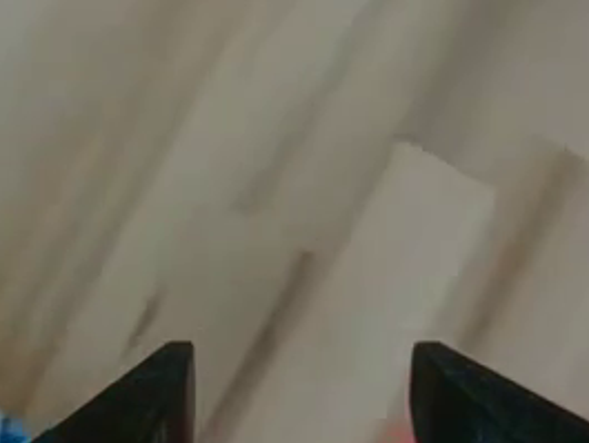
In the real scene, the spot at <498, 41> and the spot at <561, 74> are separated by 0.026 m, point to point.
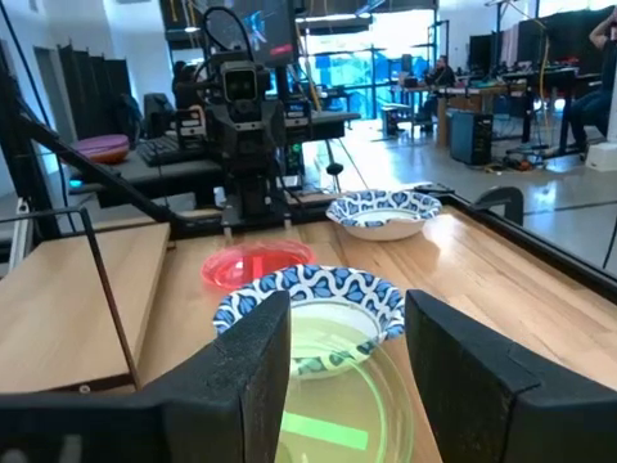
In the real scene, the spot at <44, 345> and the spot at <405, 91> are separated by 5.268 m, point to point.
